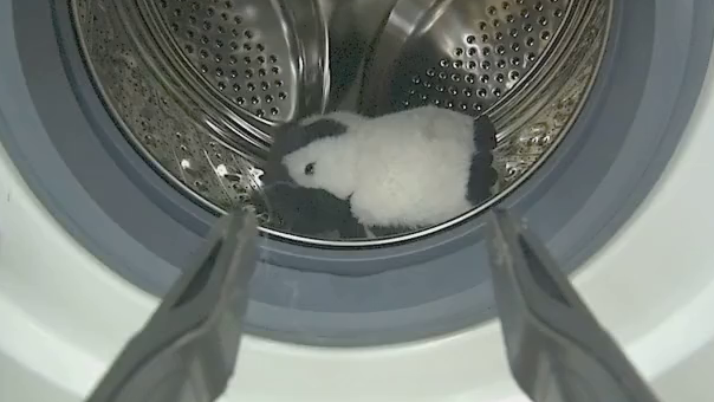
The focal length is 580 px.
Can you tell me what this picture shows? A two-fingered gripper is reaching toward a white and dark stuffed animal lying inside a round metal drum with a grey rim.
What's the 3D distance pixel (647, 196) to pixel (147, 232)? 275 mm
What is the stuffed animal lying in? A washing machine drum
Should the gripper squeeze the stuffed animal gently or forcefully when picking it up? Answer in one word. Gently
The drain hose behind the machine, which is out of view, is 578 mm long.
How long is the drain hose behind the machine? 578 mm
